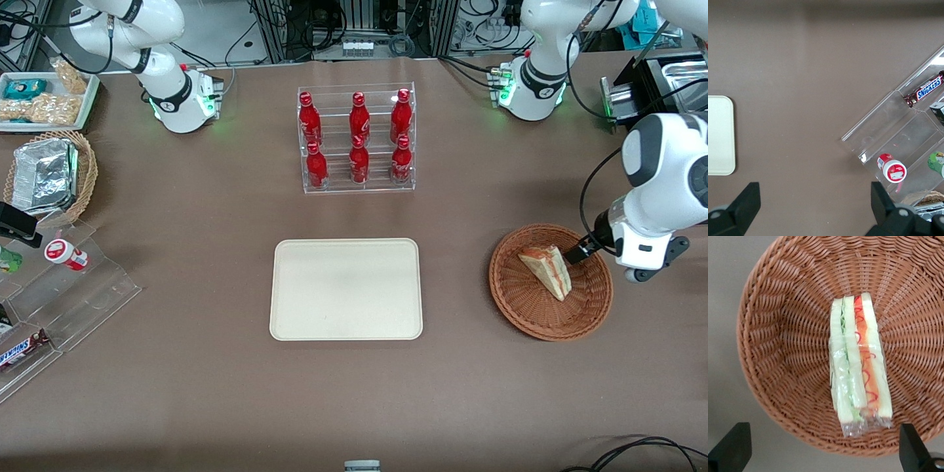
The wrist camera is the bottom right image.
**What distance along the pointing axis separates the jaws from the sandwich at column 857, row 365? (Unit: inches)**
3.2 inches

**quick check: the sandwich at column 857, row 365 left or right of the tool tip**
right

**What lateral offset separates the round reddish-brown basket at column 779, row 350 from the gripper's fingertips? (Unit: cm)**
left by 7.4 centimetres

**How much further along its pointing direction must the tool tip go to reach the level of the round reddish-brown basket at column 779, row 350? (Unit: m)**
0.175 metres

